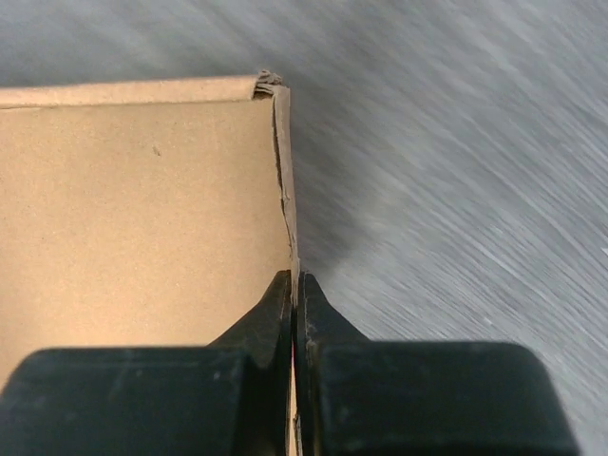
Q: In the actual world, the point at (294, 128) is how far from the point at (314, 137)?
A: Around 0.8 centimeters
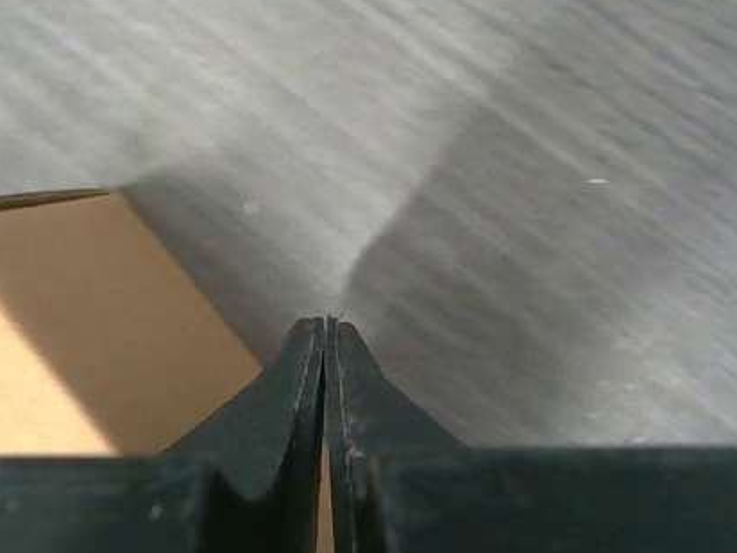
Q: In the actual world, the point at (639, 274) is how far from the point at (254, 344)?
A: Around 9.2 centimeters
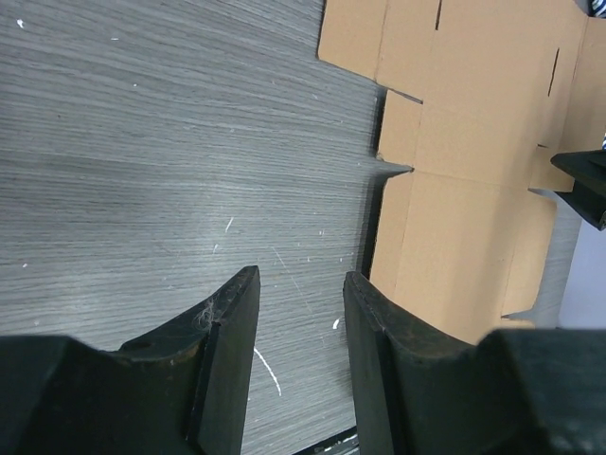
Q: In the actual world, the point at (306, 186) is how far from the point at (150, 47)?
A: Around 12.9 centimeters
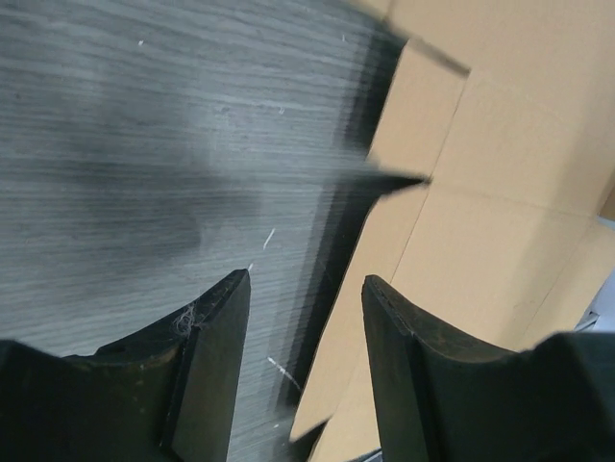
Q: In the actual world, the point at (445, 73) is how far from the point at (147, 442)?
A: Around 20.2 centimeters
